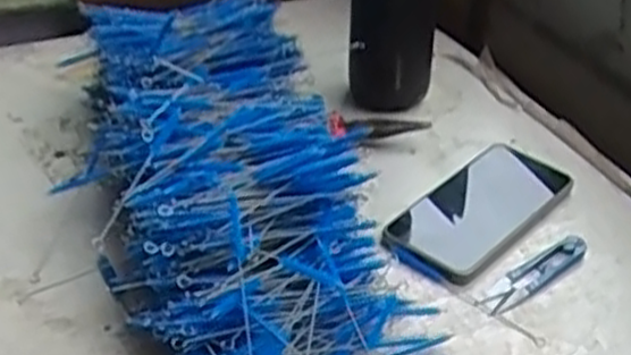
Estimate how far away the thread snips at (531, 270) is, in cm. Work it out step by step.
Edges: (481, 306), (582, 238)
True size ≈ 8.6 cm
Size in the image = √((582 − 481)² + (306 − 238)²) = 122 px
Focal length ≈ 850 px
Distance = focal length × true size ÷ size in the image = 850 × 8.6 ÷ 122 = 59.9 cm
